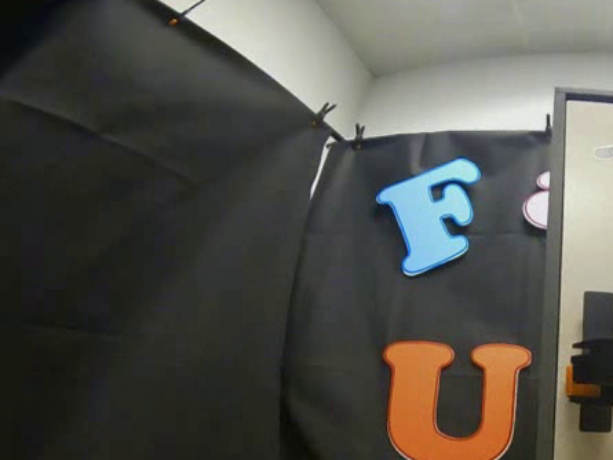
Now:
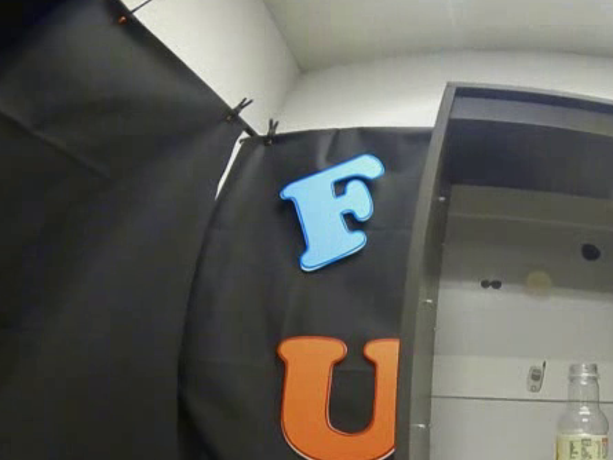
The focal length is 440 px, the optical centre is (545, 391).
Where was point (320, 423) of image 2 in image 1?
[427, 427]
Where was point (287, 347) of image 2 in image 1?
[392, 352]
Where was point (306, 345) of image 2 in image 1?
[412, 349]
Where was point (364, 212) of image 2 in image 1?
[464, 217]
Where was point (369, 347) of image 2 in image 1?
[477, 352]
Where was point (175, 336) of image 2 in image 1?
[275, 341]
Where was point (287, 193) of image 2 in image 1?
[383, 198]
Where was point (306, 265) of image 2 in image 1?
[408, 269]
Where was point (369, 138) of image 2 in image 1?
[461, 142]
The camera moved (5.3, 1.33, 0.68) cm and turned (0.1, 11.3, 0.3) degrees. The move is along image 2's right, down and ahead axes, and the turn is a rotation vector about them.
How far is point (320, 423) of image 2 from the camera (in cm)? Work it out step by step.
Same point in image 1: (427, 427)
Lens distortion: too large to triangulate
Depth by eye ≈ 84.2 cm
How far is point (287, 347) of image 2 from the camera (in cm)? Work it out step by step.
Same point in image 1: (392, 352)
Lens distortion: too large to triangulate
Depth by eye ≈ 84.6 cm
